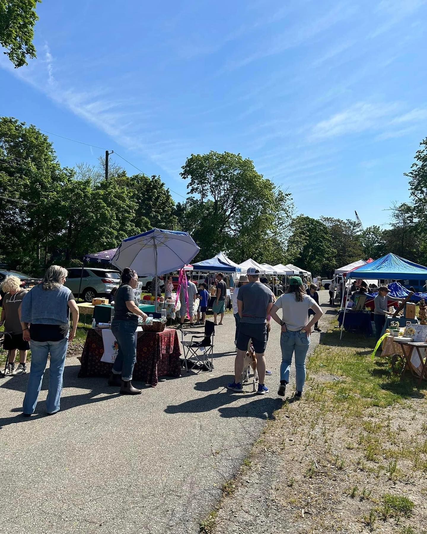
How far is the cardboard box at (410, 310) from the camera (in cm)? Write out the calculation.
Edge pixels: (409, 302), (409, 319)
True size ≈ 39.4 cm
Size in pixels = 319 − 302 = 17 px
Focal length ≈ 390 px
Distance from the camera = focal length × true size / size in pixels = 390 × 39.4 / 17 = 903.9 cm
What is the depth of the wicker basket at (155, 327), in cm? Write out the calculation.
Edge pixels: (142, 325), (165, 327)
True size ≈ 36.9 cm
Size in pixels = √((165 − 142)² + (327 − 325)²) = 23 px
Distance from the camera = focal length × true size / size in pixels = 390 × 36.9 / 23 = 625.7 cm
